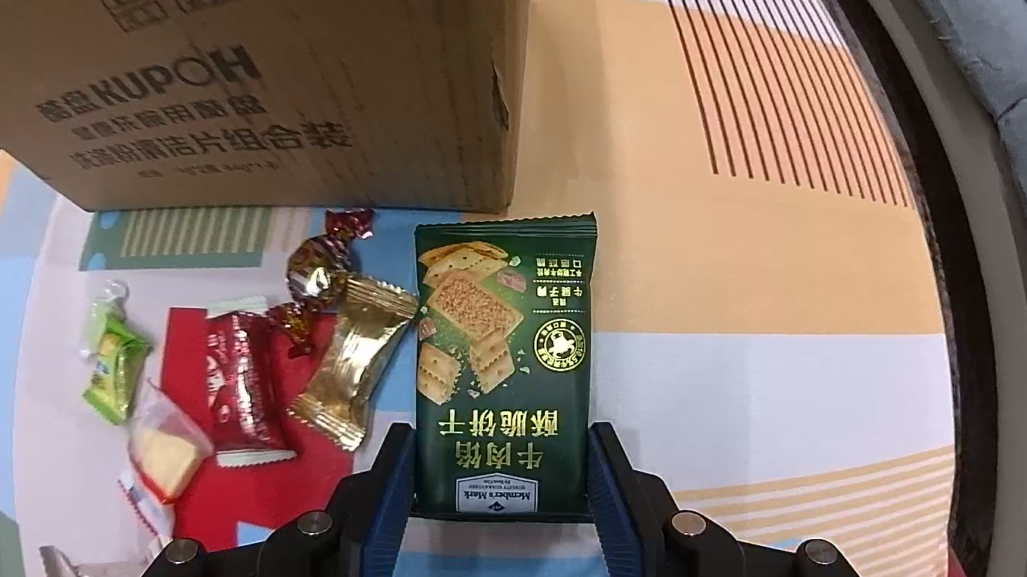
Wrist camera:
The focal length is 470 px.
Given a maximum jaw aperture of 3.1 cm, is the green cracker packet @ (503, 291) too wide to be grasped between the jaws? Answer in JSON.
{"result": true}

Could you check if the cardboard box @ (280, 4) is to the left or right of the green cracker packet @ (503, 291) in this image? Answer in JSON.
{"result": "left"}

How does the cardboard box @ (280, 4) compare with the green cracker packet @ (503, 291) in distance from the camera? Answer closer or farther. Answer in JSON.
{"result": "closer"}

